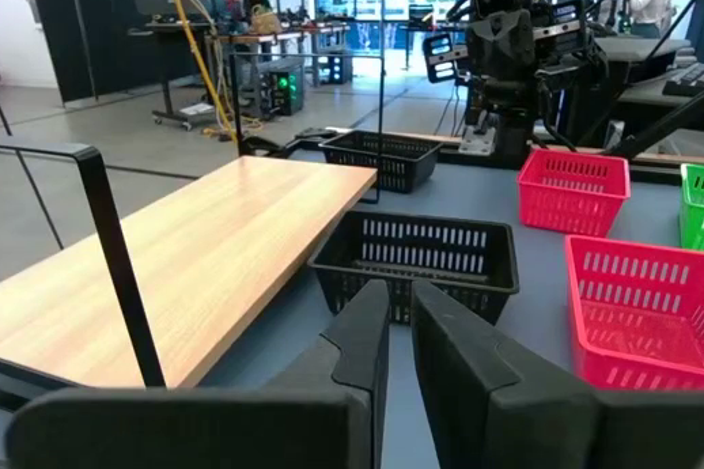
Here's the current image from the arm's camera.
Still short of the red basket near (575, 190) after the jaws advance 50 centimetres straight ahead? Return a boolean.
False

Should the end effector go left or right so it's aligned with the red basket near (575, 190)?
Right

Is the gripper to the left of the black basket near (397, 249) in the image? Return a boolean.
True

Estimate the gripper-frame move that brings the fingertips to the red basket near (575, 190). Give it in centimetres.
Right by 22.9 centimetres, then down by 6.9 centimetres, then forward by 36.6 centimetres

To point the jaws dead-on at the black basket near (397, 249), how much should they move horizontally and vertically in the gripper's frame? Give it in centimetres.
Right by 3.1 centimetres, then down by 11.0 centimetres

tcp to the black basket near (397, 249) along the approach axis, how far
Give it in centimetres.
Approximately 30.0 centimetres

